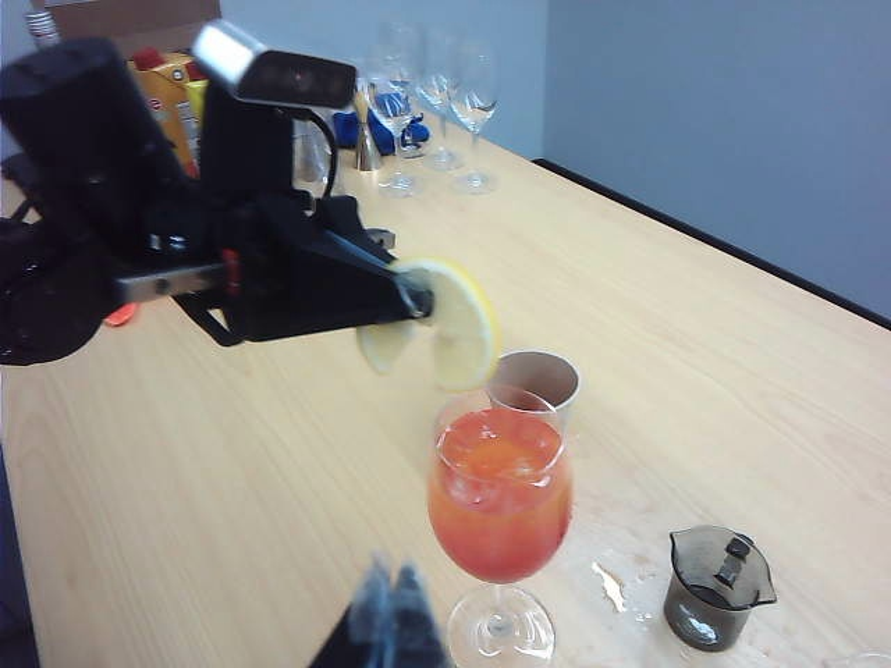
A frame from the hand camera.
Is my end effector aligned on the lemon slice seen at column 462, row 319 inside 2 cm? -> no
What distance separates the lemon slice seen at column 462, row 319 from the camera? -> 25.8 cm
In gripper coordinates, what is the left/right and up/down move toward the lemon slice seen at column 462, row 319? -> 0.9 cm right, 4.9 cm down
